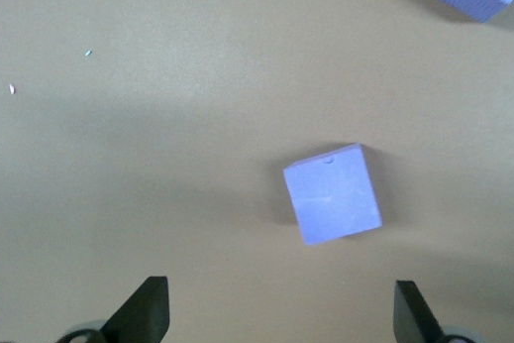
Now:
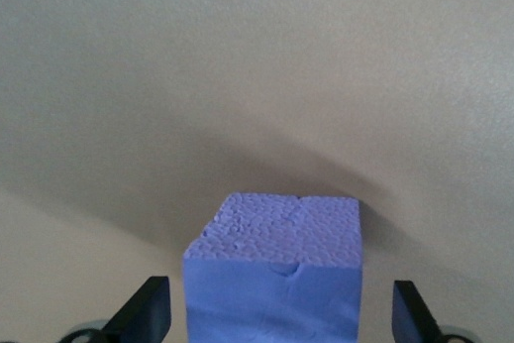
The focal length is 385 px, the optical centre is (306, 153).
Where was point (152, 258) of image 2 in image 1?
[262, 216]
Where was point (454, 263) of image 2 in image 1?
[420, 160]
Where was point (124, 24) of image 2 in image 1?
[223, 96]
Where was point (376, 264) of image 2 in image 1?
[381, 175]
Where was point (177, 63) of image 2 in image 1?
[252, 106]
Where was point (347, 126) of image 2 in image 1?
[340, 108]
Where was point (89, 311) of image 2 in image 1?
[234, 264]
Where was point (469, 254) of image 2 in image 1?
[426, 153]
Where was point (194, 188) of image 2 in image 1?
[275, 167]
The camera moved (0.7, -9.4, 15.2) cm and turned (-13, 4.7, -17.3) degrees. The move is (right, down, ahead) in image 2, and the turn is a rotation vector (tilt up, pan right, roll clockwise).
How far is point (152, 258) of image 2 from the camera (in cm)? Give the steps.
Match in image 1: (262, 216)
Lens distortion: small
Corrected for the turn = (262, 216) rotated by (13, -4.7, 17.3) degrees = (227, 109)
Parallax in y = 109 - 258 = -149 px
Pixels from centre = 109 - 153 = -44 px
Depth = (focal length × move down - pixels from centre × move ahead) / parallax = (385 × (-9.4) - (-44) × 15.2) / (-149) = (-3619 - (-668.8)) / (-149) = -2950.2 / (-149) = 19.8 cm
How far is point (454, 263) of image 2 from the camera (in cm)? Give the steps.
Match in image 1: (420, 160)
Lens distortion: small
Corrected for the turn = (420, 160) rotated by (13, -4.7, 17.3) degrees = (394, 103)
Parallax in y = 103 - 263 = -160 px
Pixels from centre = 103 - 153 = -50 px
Depth = (focal length × move down - pixels from centre × move ahead) / parallax = (385 × (-9.4) - (-50) × 15.2) / (-160) = (-3619 - (-760)) / (-160) = -2859 / (-160) = 17.9 cm
